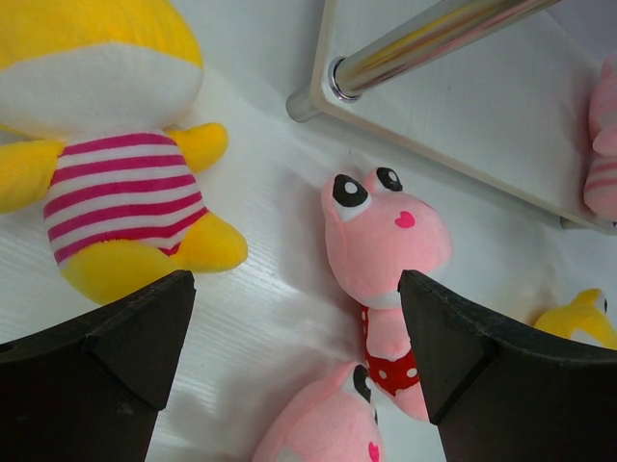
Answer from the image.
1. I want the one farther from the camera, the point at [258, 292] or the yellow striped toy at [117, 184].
The point at [258, 292], I'd say.
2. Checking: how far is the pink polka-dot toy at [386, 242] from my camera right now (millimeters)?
The camera is 259 mm from the pink polka-dot toy at [386, 242].
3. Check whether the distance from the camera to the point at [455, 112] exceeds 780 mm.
no
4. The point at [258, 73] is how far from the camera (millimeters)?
Maybe 293 mm.
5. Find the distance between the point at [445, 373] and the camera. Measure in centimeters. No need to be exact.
It's 10 cm away.
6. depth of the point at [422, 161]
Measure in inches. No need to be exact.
Somewhere near 15 in.
